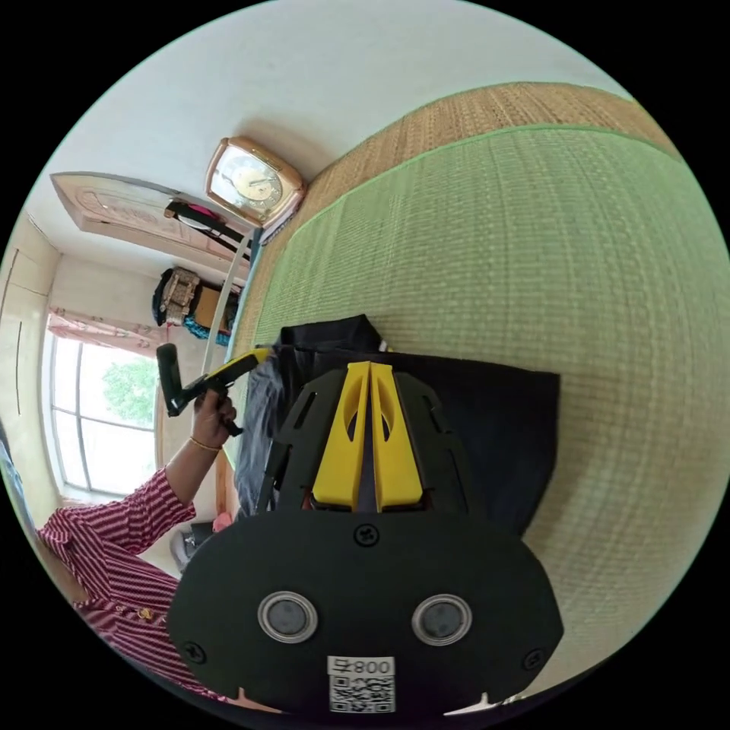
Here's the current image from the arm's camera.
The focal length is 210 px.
Between pixel (226, 482) and pixel (517, 445), the one lying at greater depth is pixel (226, 482).
Pixel (221, 227) is at a depth of one hundred five centimetres.
Pixel (386, 295) lies at roughly thirty-four centimetres from the camera.
How much farther pixel (458, 320) is than pixel (534, 435) from the camera: nine centimetres.
The camera sees pixel (216, 238) at a depth of one hundred twelve centimetres.
